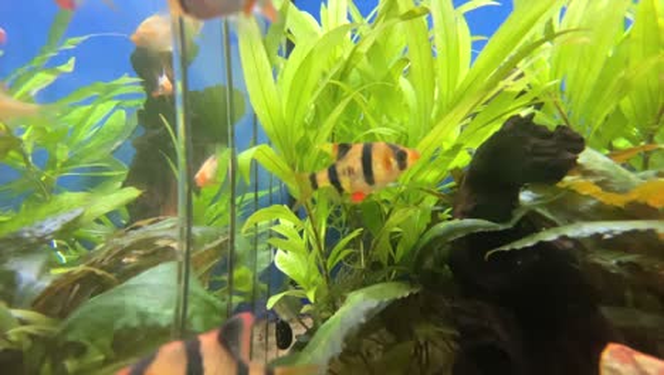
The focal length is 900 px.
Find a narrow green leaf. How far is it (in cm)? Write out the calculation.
Location: (351, 320)
Edges: (295, 362), (403, 283)
Apparent size = sqrt((403 - 295)**2 + (362 - 283)**2) = 134 px
Real size ~ 6.2 cm
Depth = focal length * real size / apparent size = 900 * 6.2 / 134 = 41.6 cm
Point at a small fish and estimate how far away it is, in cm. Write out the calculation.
Location: (363, 168)
Edges: (310, 182), (419, 154)
Apparent size = sqrt((419 - 310)**2 + (182 - 154)**2) = 113 px
Real size ~ 5.9 cm
Depth = focal length * real size / apparent size = 900 * 5.9 / 113 = 47.0 cm
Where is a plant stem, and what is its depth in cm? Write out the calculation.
Location: (318, 245)
Edges: (307, 202), (328, 289)
Apparent size = sqrt((328 - 307)**2 + (289 - 202)**2) = 89 px
Real size ~ 5.3 cm
Depth = focal length * real size / apparent size = 900 * 5.3 / 89 = 53.6 cm
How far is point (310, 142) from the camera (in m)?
0.520
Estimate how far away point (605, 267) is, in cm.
43.8
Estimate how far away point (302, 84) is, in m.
0.491
